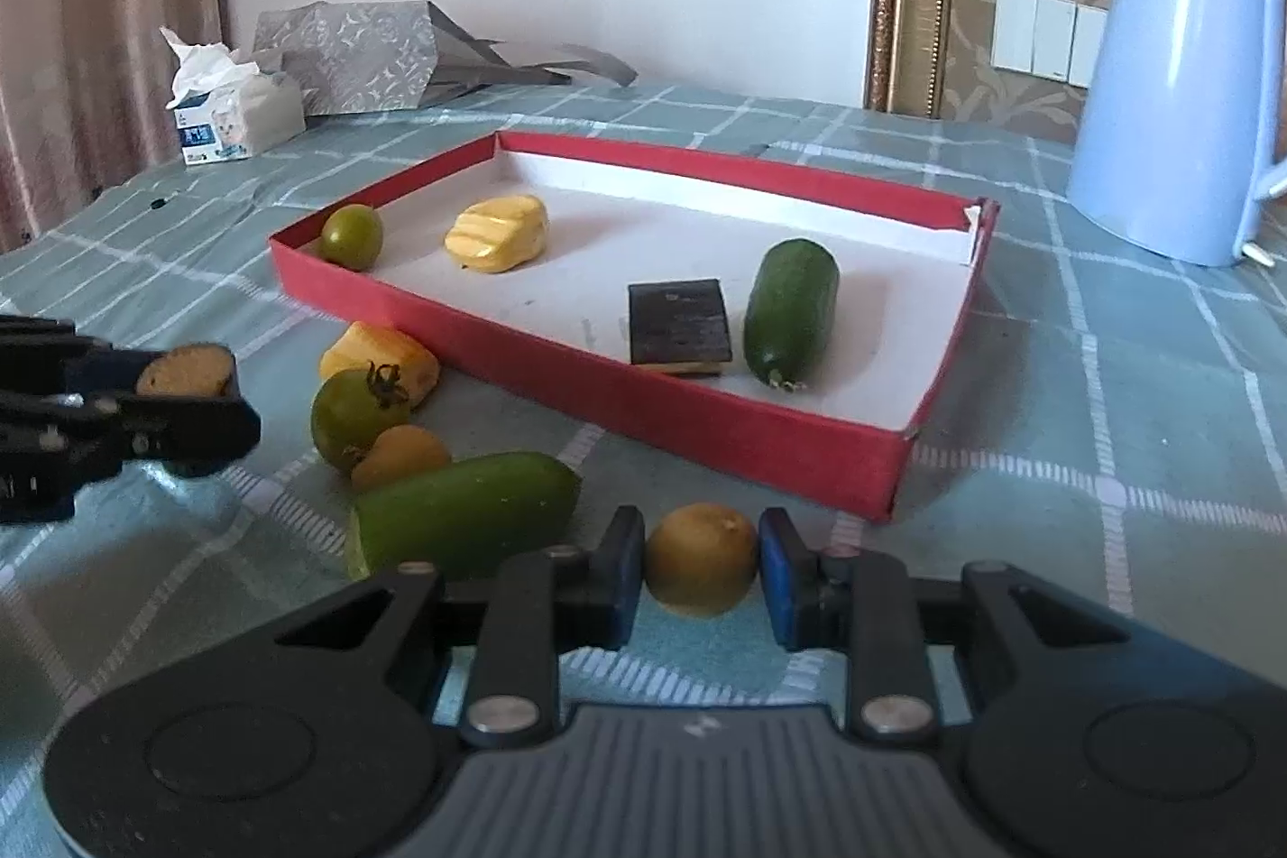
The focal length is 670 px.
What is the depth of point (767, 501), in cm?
19.9
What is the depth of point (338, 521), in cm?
18.6
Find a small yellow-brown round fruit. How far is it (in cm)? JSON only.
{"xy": [702, 557], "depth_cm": 12.1}
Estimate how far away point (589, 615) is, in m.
0.090
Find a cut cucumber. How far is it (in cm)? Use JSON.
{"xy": [465, 510], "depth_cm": 15.8}
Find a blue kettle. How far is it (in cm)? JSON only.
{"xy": [1191, 90], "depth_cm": 31.7}
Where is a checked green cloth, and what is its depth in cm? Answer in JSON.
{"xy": [1173, 438], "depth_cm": 21.7}
